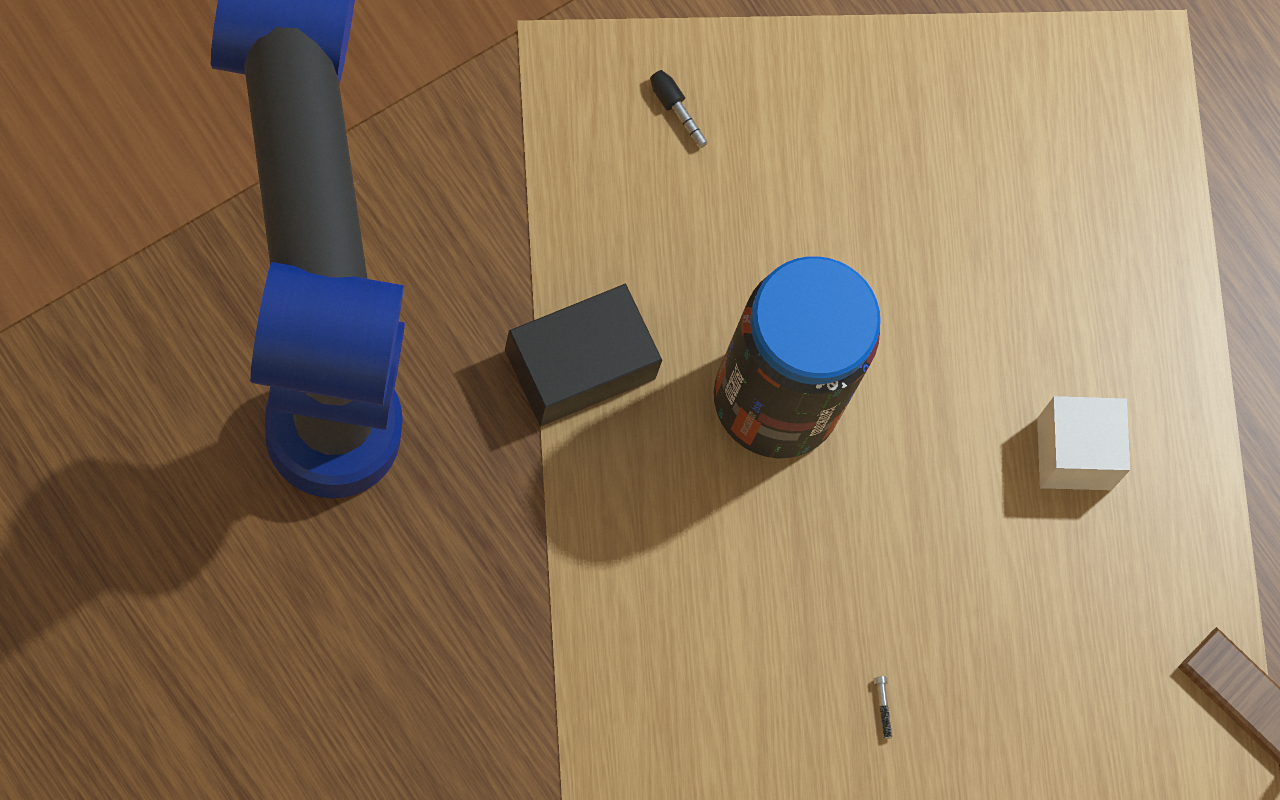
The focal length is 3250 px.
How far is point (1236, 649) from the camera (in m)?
1.797
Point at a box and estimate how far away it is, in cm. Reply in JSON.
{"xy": [583, 354], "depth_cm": 178.2}
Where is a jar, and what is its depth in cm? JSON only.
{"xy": [797, 356], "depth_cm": 167.8}
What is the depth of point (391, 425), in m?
1.761
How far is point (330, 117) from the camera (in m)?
1.530
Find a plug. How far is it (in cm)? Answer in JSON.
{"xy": [674, 102], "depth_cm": 186.1}
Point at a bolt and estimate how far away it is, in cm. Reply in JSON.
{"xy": [883, 705], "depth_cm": 177.3}
